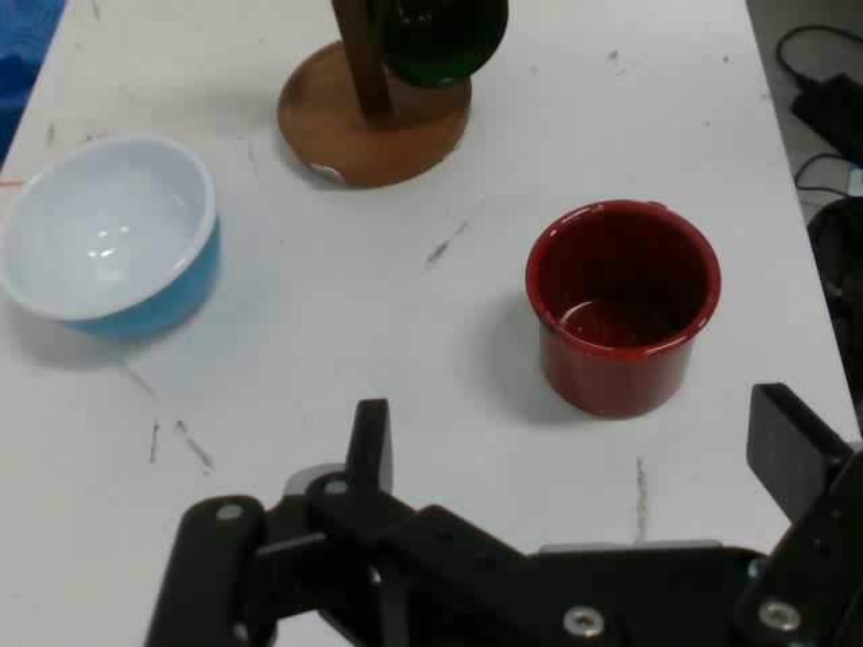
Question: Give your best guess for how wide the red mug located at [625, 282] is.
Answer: 8.7 cm.

